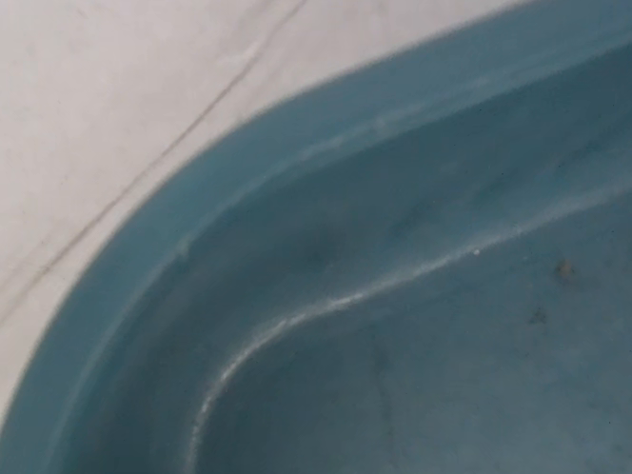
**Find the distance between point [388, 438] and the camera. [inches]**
3.9 inches

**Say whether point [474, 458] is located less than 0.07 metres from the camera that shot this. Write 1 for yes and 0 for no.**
0

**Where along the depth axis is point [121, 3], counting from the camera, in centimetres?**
11.8 centimetres

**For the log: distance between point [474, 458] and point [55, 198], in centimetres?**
8.1 centimetres

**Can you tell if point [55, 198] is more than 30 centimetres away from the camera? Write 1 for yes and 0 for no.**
0

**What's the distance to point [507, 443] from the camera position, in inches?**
4.1 inches

